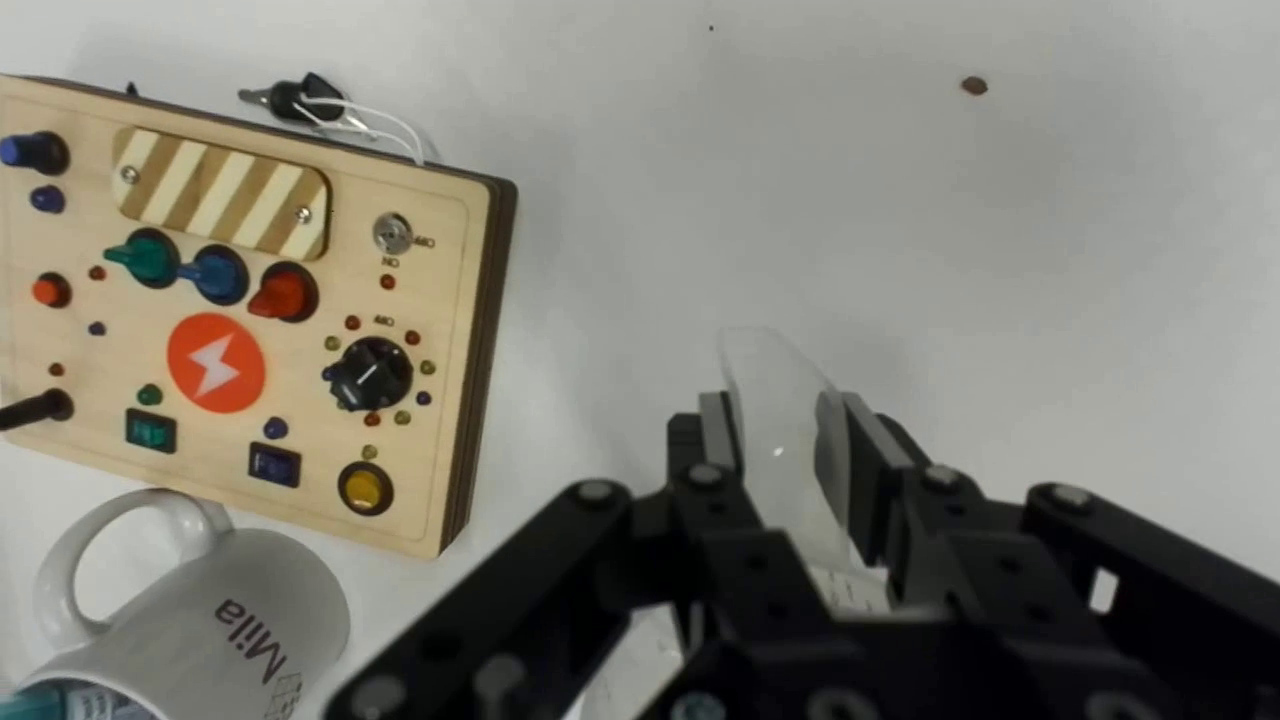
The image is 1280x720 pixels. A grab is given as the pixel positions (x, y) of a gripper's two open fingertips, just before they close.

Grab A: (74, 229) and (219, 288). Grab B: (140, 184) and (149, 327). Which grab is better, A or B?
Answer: B

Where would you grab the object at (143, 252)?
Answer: [[129, 208], [162, 307]]

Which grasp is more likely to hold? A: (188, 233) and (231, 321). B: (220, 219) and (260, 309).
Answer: A

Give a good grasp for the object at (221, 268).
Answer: [[198, 226], [234, 325]]

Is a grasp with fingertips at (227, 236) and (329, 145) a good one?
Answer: No

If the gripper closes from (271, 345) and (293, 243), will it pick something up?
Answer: Yes

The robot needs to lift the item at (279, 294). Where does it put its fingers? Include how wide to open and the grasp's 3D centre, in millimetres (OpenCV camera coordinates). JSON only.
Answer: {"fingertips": [[234, 334], [336, 257]], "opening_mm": 55, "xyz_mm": [-130, -23, 269]}

